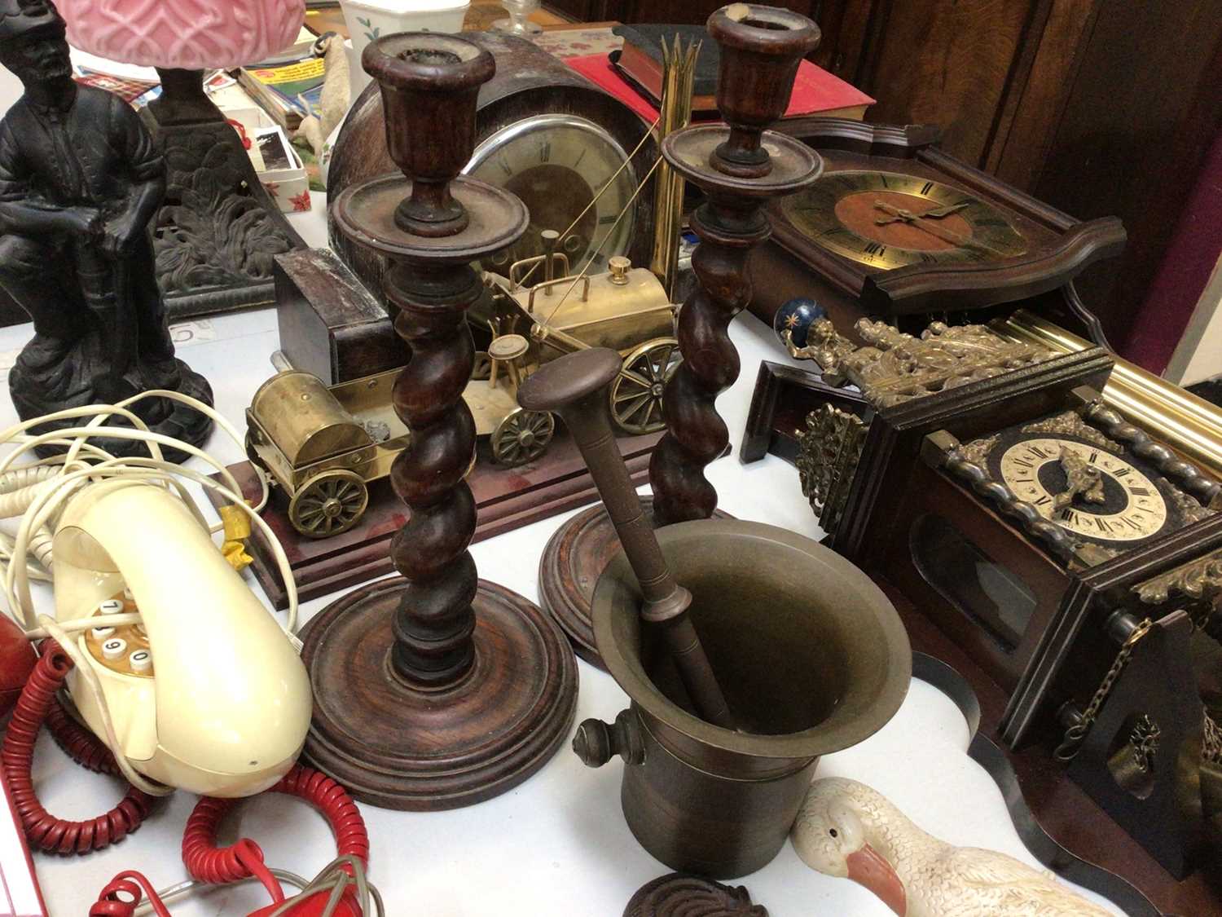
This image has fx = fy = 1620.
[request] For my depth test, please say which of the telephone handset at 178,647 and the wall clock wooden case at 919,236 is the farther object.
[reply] The wall clock wooden case.
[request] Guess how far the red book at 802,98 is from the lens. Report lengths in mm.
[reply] 1252 mm.
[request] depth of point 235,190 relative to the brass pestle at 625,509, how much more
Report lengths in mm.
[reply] 392 mm.
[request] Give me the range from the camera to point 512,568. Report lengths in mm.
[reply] 913 mm.
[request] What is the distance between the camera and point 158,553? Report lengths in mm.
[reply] 746 mm.
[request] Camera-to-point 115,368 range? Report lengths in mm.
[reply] 906 mm.
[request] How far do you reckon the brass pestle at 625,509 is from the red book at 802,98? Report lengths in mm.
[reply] 641 mm.
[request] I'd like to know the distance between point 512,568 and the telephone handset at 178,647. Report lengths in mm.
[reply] 242 mm.
